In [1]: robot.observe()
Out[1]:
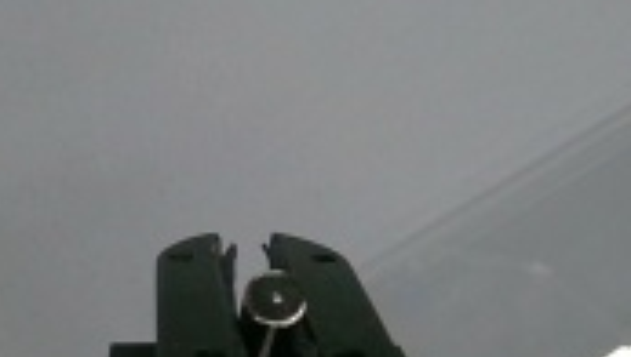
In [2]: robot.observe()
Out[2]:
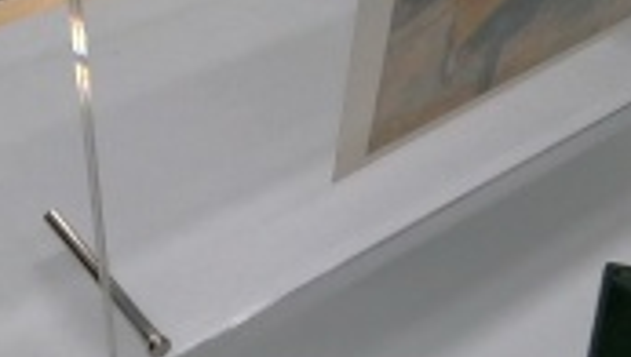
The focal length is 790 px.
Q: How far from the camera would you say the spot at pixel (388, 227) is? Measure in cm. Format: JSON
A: {"answer_cm": 30.5}
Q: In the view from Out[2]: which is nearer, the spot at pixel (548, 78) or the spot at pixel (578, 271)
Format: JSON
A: {"answer": "spot at pixel (578, 271)"}
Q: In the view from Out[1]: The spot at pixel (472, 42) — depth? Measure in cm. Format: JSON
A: {"answer_cm": 18.9}
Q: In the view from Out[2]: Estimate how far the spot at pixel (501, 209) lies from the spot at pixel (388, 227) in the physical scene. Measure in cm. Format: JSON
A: {"answer_cm": 4.5}
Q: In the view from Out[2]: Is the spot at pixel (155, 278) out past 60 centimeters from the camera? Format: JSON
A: {"answer": false}
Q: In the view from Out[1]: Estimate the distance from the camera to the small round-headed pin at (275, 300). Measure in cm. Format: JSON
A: {"answer_cm": 9.2}
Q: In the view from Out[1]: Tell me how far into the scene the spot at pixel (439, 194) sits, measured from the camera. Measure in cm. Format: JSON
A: {"answer_cm": 16.9}
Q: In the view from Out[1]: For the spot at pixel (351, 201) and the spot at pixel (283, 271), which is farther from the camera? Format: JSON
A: {"answer": "spot at pixel (351, 201)"}
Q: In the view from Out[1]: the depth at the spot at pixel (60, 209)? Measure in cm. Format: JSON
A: {"answer_cm": 14.3}
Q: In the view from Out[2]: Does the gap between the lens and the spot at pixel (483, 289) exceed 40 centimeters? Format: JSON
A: {"answer": false}
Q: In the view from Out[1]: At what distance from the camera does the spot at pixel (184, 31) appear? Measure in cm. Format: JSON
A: {"answer_cm": 16.9}
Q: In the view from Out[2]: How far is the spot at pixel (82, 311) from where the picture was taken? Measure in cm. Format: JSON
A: {"answer_cm": 25.9}
